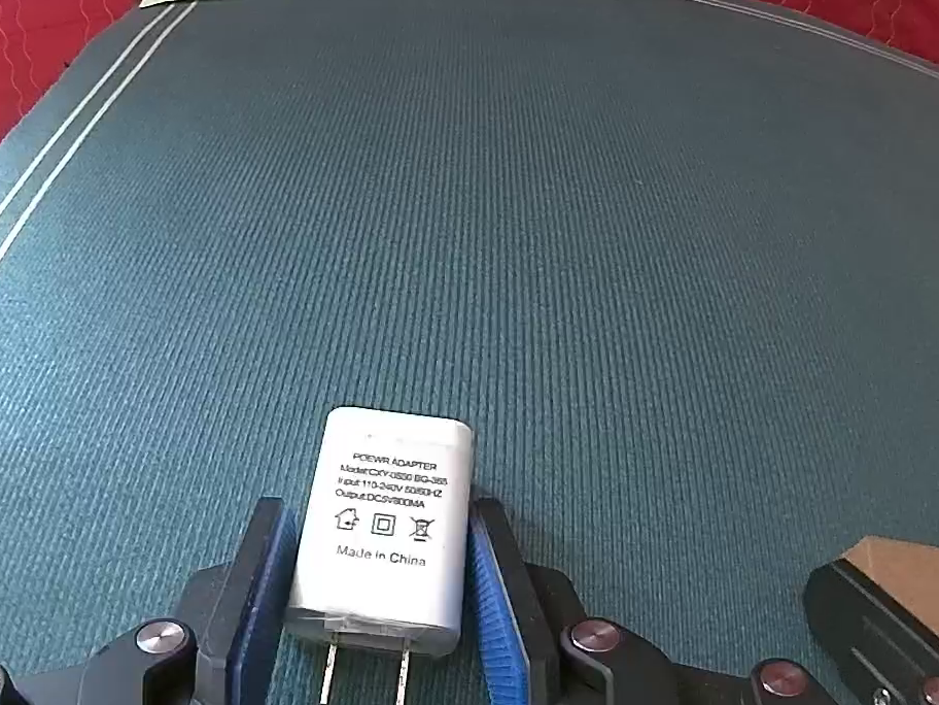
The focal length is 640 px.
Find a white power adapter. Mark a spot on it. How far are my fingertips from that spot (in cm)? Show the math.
Where the fingertips would meet: at (383, 519), depth ≈ 13.1 cm
White power adapter: at (382, 536), depth ≈ 10.6 cm
Ahead = object depth − fingertip depth = 10.6 − 13.1 = -2.5 cm
Right of the fingertips ≈ 0.0 cm
Down from the fingertips ≈ -0.4 cm
Distance = √(ahead² + right² + down²) = √((-2.5)² + 0.0² + (-0.4)²) = 2.5 cm
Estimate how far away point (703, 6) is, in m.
0.352
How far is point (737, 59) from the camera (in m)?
0.295
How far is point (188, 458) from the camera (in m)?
0.140
